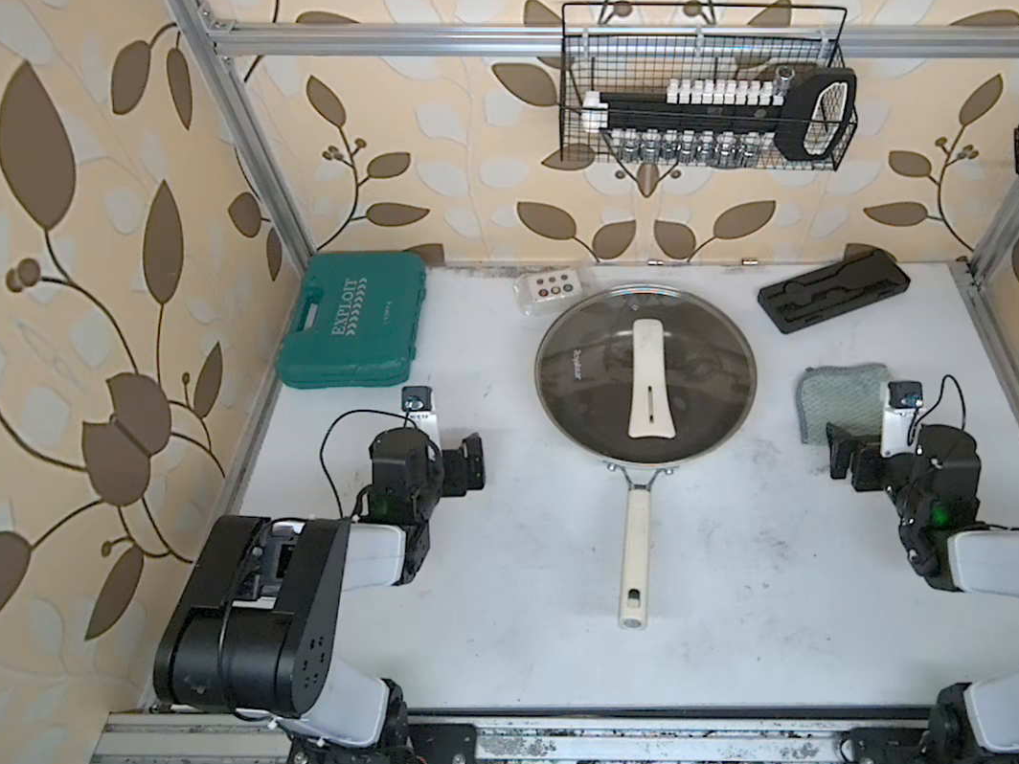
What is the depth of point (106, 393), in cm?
77.9
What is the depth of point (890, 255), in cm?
124.3
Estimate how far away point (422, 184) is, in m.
1.14
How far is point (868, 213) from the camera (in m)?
1.18
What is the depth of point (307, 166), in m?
1.11
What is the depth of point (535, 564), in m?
0.90
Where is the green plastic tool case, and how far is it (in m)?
(361, 315), 1.092 m
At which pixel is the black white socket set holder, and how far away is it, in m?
(690, 123), 0.869 m
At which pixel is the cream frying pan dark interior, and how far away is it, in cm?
(640, 460), 88.0 cm
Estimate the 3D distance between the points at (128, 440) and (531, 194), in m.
0.64
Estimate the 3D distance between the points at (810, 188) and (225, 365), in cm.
92.9
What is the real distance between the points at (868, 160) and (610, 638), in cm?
79.4
